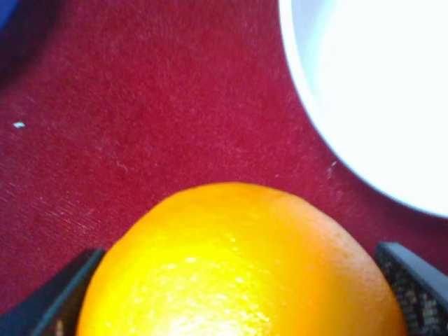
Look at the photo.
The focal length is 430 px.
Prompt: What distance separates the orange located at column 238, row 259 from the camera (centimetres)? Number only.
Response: 7.7

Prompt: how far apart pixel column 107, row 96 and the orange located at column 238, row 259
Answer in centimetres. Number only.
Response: 15.4

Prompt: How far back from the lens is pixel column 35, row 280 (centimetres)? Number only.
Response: 23.0

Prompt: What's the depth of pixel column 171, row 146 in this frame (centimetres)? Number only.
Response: 21.4

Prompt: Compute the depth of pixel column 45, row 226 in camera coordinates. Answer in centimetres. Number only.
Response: 22.3

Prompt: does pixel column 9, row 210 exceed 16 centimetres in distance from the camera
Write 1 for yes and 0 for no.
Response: 1

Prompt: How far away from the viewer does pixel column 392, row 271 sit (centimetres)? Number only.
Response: 10.4

